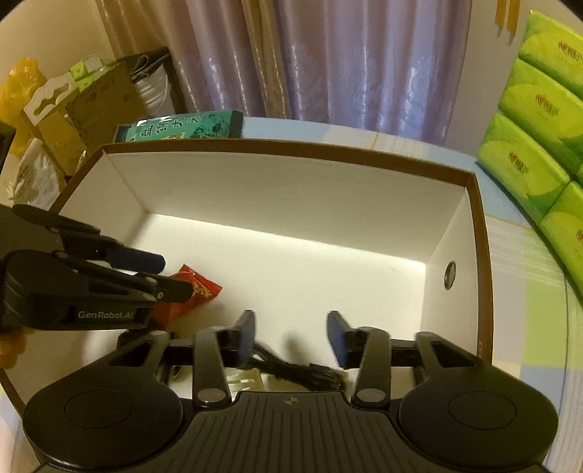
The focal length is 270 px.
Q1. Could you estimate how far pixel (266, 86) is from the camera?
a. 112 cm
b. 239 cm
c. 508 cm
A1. a. 112 cm

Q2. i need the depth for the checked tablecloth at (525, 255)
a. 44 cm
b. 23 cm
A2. b. 23 cm

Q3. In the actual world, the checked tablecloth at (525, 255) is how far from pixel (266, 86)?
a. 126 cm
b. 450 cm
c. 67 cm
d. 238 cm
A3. a. 126 cm

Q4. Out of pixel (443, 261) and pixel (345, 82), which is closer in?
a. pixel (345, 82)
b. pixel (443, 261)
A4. b. pixel (443, 261)

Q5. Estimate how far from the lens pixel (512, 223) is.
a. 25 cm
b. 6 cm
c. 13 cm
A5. a. 25 cm

